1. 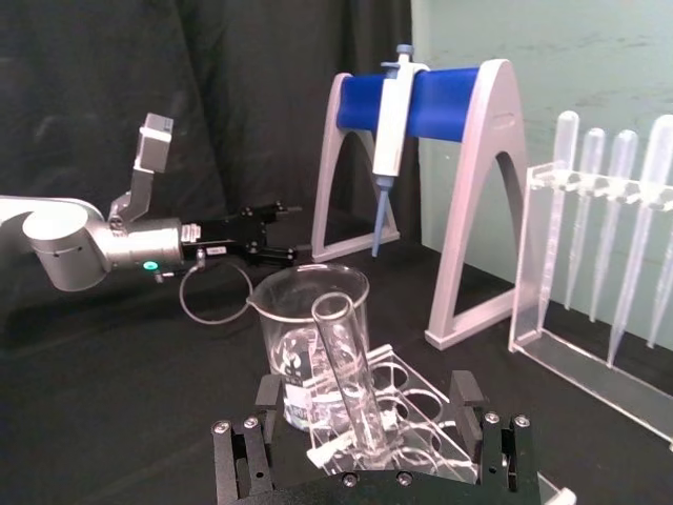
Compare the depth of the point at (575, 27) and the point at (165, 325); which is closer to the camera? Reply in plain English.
In this photo, of the point at (575, 27) and the point at (165, 325), the one closer to the camera is the point at (165, 325).
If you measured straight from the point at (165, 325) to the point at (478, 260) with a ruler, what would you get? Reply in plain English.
The real-world distance between the point at (165, 325) and the point at (478, 260) is approximately 0.721 metres.
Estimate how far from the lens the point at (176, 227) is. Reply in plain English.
The camera is separated from the point at (176, 227) by 0.469 metres.
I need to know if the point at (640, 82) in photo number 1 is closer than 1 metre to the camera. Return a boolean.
true
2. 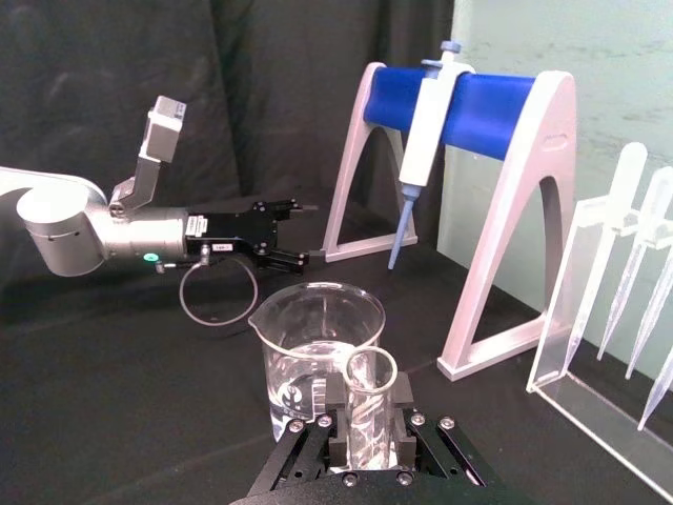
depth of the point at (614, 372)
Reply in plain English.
The camera sees the point at (614, 372) at a depth of 0.408 metres.
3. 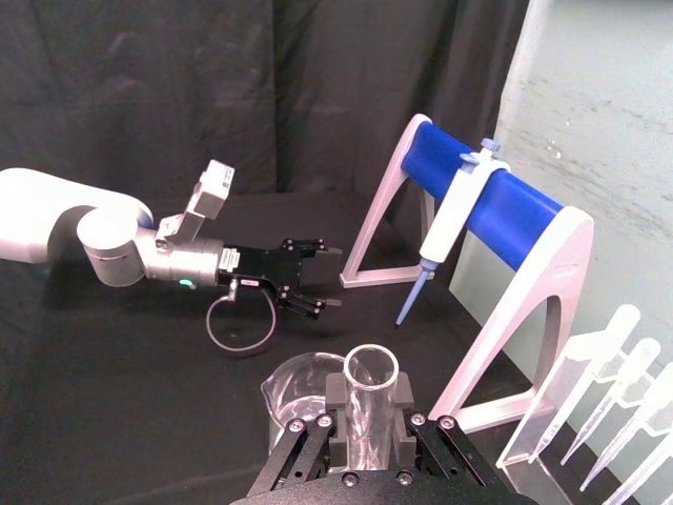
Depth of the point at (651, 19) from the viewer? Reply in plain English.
As far as I can tell, the point at (651, 19) is 0.611 metres from the camera.
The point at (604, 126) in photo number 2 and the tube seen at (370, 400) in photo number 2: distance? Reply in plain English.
Measured in 3D, the distance from the point at (604, 126) in photo number 2 to the tube seen at (370, 400) in photo number 2 is 0.716 metres.
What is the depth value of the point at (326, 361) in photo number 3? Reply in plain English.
The point at (326, 361) in photo number 3 appears at a camera distance of 0.384 metres.
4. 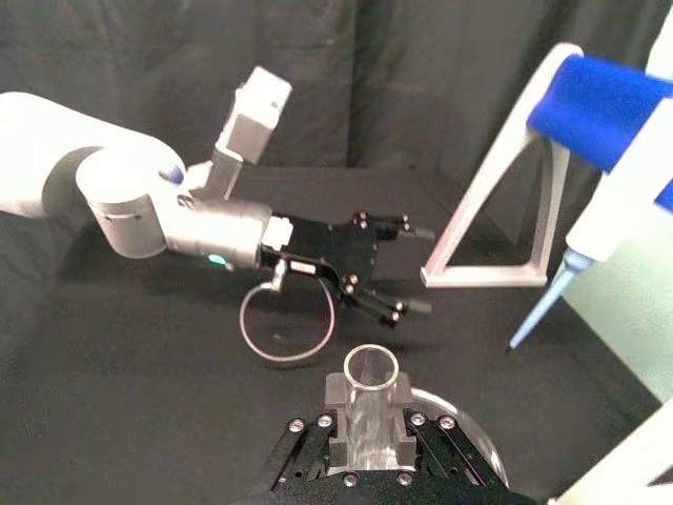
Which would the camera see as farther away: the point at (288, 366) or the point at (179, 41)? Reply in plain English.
In terms of distance to the camera, between the point at (288, 366) and the point at (179, 41) the larger belongs to the point at (179, 41).
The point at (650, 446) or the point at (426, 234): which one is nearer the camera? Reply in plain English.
Of the point at (650, 446) and the point at (426, 234), the one in front from the camera's view is the point at (650, 446).
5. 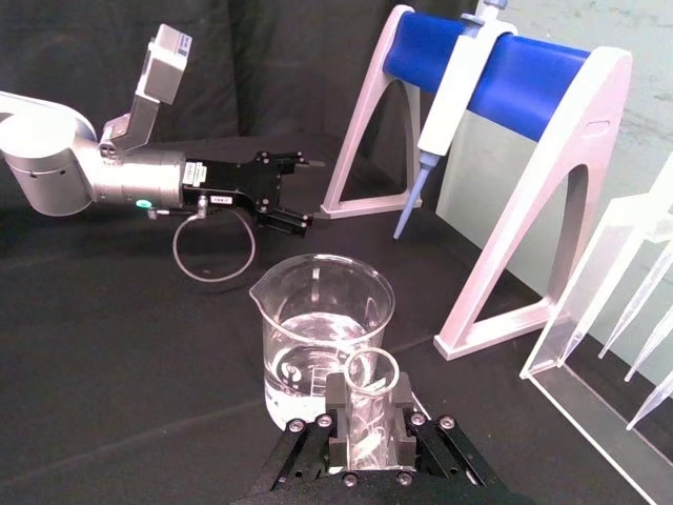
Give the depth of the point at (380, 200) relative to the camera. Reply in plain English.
The point at (380, 200) is at a depth of 0.645 metres.
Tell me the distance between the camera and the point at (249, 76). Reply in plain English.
The distance from the camera to the point at (249, 76) is 0.800 metres.
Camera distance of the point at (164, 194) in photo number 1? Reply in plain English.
The point at (164, 194) in photo number 1 sits 0.852 metres from the camera.
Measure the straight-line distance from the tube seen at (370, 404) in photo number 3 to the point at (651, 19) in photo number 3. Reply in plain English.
The tube seen at (370, 404) in photo number 3 and the point at (651, 19) in photo number 3 sit about 0.768 metres from each other.
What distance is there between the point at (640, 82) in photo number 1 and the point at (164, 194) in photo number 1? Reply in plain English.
The direct distance between the point at (640, 82) in photo number 1 and the point at (164, 194) in photo number 1 works out to 0.848 metres.
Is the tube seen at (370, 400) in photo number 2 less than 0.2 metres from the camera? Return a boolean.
true
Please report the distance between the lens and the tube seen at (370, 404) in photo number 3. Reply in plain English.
The tube seen at (370, 404) in photo number 3 appears at a camera distance of 0.140 metres.
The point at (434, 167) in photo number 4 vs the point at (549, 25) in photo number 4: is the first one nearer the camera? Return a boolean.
false
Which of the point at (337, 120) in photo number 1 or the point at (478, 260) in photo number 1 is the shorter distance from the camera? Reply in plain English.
In the depth comparison of the point at (337, 120) in photo number 1 and the point at (478, 260) in photo number 1, the closer one is the point at (337, 120) in photo number 1.
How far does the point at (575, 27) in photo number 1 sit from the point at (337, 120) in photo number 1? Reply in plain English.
The point at (575, 27) in photo number 1 lies at a distance from the point at (337, 120) in photo number 1 of about 0.419 metres.
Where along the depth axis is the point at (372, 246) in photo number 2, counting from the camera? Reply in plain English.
Looking through the camera, the point at (372, 246) in photo number 2 is about 0.657 metres away.
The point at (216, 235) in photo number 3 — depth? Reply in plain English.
The point at (216, 235) in photo number 3 lies at roughly 0.765 metres from the camera.
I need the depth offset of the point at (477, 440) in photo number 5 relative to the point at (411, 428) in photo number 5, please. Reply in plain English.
From the viewpoint, the point at (477, 440) in photo number 5 is farther than the point at (411, 428) in photo number 5 by approximately 0.199 metres.
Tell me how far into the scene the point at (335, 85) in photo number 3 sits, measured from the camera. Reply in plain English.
Looking through the camera, the point at (335, 85) in photo number 3 is about 0.846 metres away.
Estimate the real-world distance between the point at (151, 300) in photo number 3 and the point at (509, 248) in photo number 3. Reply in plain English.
Between the point at (151, 300) in photo number 3 and the point at (509, 248) in photo number 3, the distance is 0.479 metres.
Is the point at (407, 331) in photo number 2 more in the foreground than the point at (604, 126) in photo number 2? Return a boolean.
true
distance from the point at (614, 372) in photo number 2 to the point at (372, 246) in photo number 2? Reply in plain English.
The point at (372, 246) in photo number 2 lies at a distance from the point at (614, 372) in photo number 2 of about 0.356 metres.
